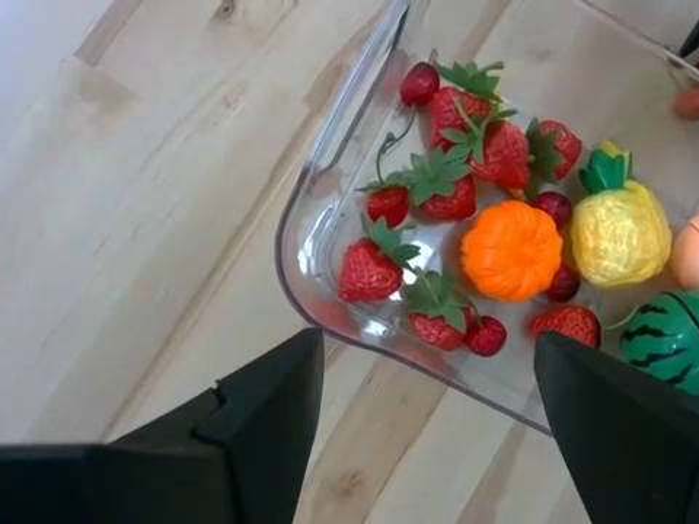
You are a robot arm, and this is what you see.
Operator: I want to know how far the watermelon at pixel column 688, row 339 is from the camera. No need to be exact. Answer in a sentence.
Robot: The camera depth at the watermelon at pixel column 688, row 339 is 21 cm.
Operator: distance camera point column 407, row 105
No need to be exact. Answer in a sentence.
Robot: From the viewpoint of this photo, point column 407, row 105 is 26 cm away.
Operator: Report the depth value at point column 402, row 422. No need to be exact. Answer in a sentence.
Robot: From the viewpoint of this photo, point column 402, row 422 is 26 cm away.
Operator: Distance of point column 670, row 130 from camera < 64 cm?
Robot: Yes
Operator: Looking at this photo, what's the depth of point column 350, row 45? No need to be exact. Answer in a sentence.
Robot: The z-distance from the camera to point column 350, row 45 is 27 cm.
